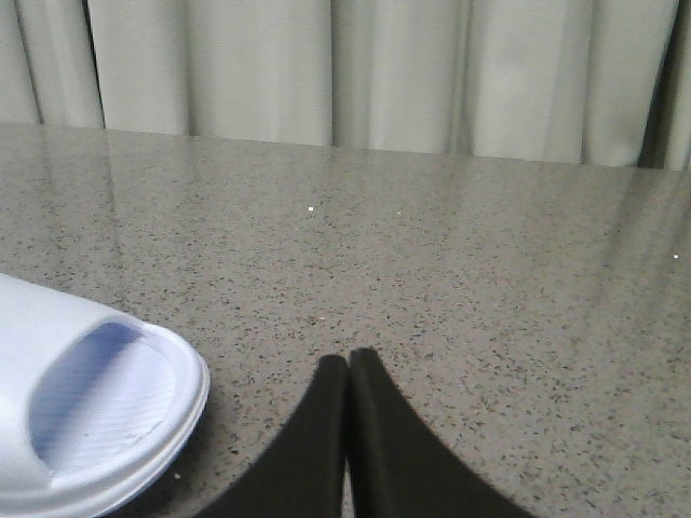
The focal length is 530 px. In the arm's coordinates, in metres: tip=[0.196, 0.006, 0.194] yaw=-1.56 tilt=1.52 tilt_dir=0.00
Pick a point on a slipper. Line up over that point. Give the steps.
Slipper: at (87, 410)
Spot straight below the gripper: below the image
Error right in the image ≈ -0.090 m
Error up in the image ≈ 0.057 m
Image right, in the arm's axes = (cos(yaw), sin(yaw)) = (cos(-1.56), sin(-1.56)) = (0.011, -1.000)
Image up, in the arm's axes = (-sin(yaw), cos(yaw)) = (1.000, 0.011)
Move = error right × image right + error up × image up = -0.090 × (0.011, -1.000) + 0.057 × (1.000, 0.011) = (0.056, 0.091) m
Target = tip + move = (0.196, 0.006) + (0.056, 0.091) = (0.252, 0.097) m
Length of the move = √(0.056² + 0.091²) = 0.107 m
Lined up already (within 0.02 m)? 0.107 ≥ 0.02, so no
